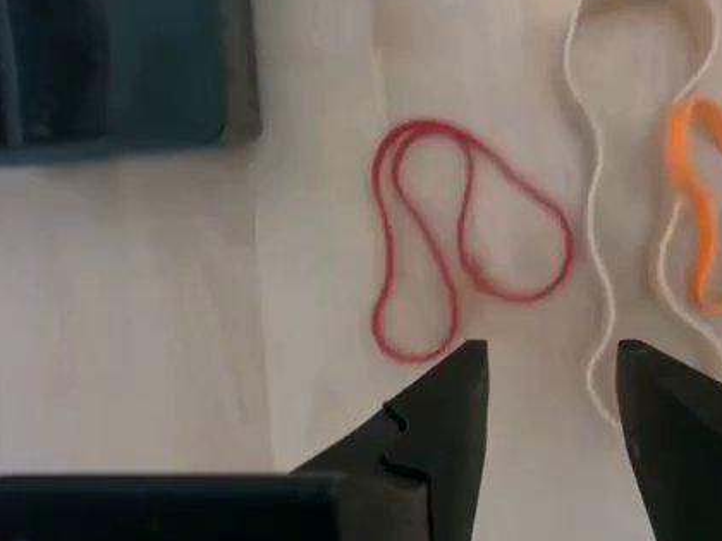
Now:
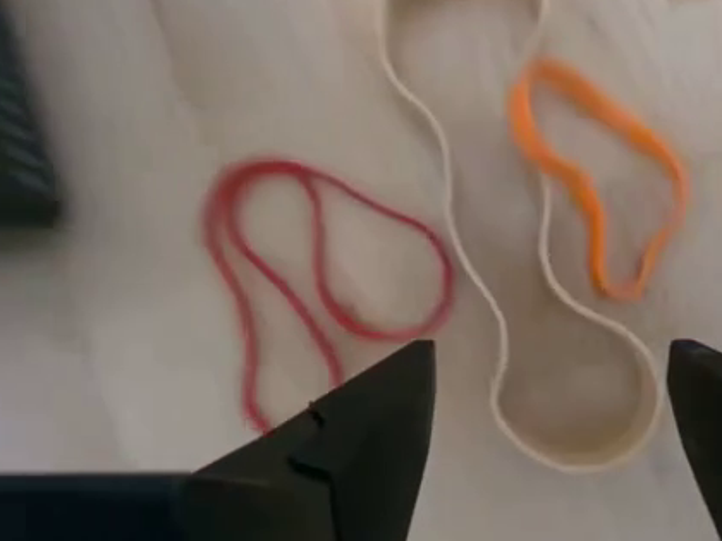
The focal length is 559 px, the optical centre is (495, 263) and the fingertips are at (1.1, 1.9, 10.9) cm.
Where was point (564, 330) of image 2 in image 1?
[658, 325]
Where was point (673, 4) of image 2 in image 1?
out of view
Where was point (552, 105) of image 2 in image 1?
[695, 135]
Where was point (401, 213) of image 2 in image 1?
[541, 195]
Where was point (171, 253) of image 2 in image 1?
[339, 184]
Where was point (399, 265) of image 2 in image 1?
[529, 238]
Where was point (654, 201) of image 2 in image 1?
out of view
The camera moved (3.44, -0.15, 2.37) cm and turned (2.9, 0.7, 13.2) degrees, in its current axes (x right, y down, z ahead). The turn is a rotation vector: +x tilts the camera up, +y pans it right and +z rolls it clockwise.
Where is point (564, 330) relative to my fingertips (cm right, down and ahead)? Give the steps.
In image 1: (658, 325)
Lens distortion: small
Corrected for the turn = (658, 325) rotated by (-2.9, -0.7, -13.2) degrees = (665, 315)
Disparity in x = 665 - 564 = 101 px
Pixels from centre = 665 - 495 = 170 px
Depth = (focal length * move right - pixels from centre * move ahead) / disparity = (559 * 3.44 - 170 * 2.37) / 101 = (1922.96 - 402.9) / 101 = 1520.06 / 101 = 15.1 cm
Right of the camera = (x - centre x) * depth / focal length = (564 - 495) * 15.1 / 559 = 1.9 cm
Down from the camera = (y - centre y) * depth / focal length = (330 - 263) * 15.1 / 559 = 1.8 cm
Offset = (right, down, depth) - fingertips = (1.9, 1.8, 15.1) - (1.1, 1.9, 10.9) = (0.8, -0.1, 4.2) cm
Would closing now pinch that exact spot? no
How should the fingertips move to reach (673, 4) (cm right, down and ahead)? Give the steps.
In image 1: out of view, so can't triangulate
Depth by eye: about 15.7 cm
Right of the camera = (x - centre x) * depth / focal length = (673 - 495) * 15.7 / 559 = 5.0 cm
Down from the camera = (y - centre y) * depth / focal length = (4 - 263) * 15.7 / 559 = -7.3 cm
Offset = (right, down, depth) - fingertips = (5.0, -7.3, 15.7) - (1.1, 1.9, 10.9) = (3.9, -9.2, 4.8) cm
Would closing now pinch that exact spot? no
